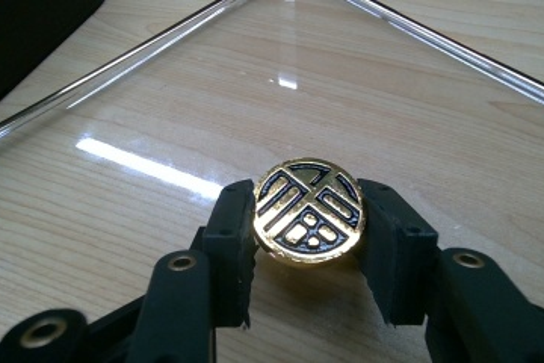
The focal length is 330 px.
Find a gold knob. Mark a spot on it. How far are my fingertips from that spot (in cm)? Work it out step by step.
Where the fingertips would meet: at (301, 200), depth: about 11.2 cm
Gold knob: at (309, 210), depth: about 8.6 cm
Ahead = object depth - fingertip depth = 8.6 - 11.2 = -2.6 cm
Right of the fingertips: about 0.0 cm
Down from the fingertips: about 0.1 cm
Straight-line distance = sqrt(ahead^2 + right^2 + down^2) = sqrt((-2.6)^2 + 0.0^2 + 0.1^2) = 2.6 cm
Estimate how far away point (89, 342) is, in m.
0.056
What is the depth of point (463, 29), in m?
0.173
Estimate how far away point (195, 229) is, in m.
0.122
